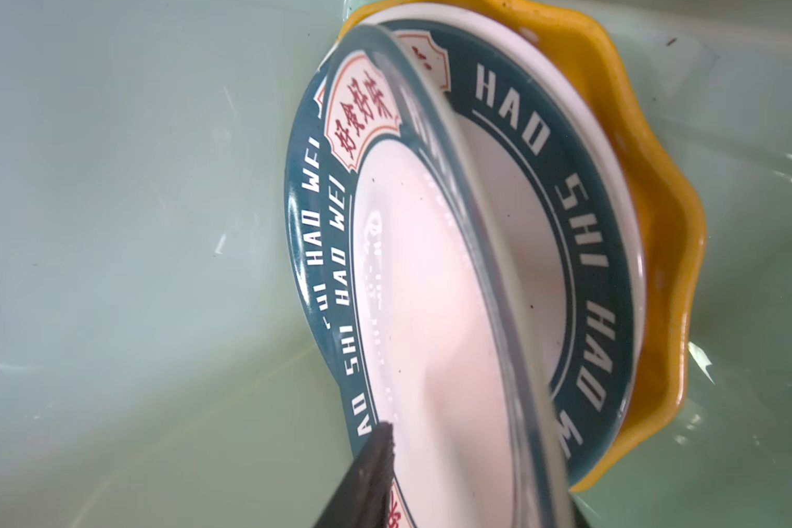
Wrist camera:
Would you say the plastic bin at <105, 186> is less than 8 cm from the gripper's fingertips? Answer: No.
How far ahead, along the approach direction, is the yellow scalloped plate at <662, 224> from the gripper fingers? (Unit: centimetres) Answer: 2.1 cm.
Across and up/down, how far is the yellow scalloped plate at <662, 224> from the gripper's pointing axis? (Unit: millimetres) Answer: Right by 57 mm / up by 50 mm.
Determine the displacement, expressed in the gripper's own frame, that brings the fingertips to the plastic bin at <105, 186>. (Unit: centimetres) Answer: Left by 13.7 cm / up by 4.2 cm / forward by 7.6 cm.
